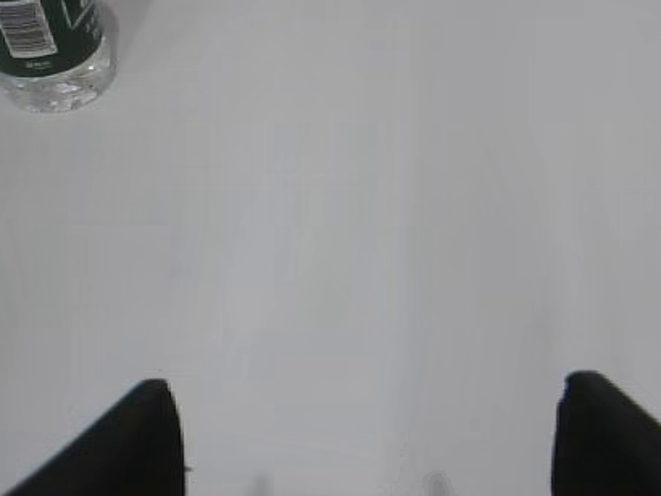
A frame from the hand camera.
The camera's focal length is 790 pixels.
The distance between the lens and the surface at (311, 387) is 31.3 cm.
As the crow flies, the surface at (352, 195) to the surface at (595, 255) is 11.7 cm.
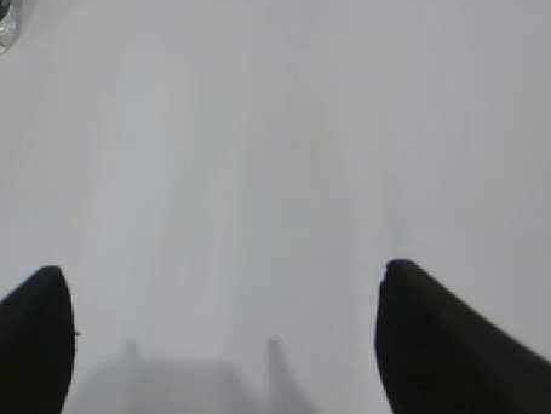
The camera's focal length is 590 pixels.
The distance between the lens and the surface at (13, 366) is 8.8 cm.
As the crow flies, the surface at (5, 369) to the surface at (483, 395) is 6.6 cm.
